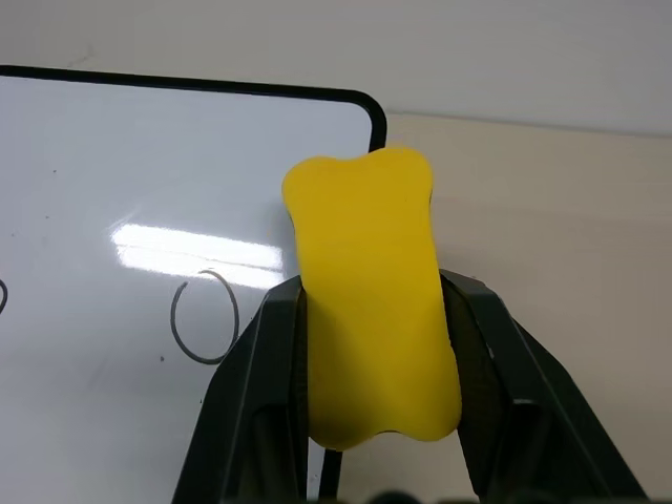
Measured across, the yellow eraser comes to 28 millimetres.
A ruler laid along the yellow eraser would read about 62 millimetres.
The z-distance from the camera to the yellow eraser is 84 millimetres.
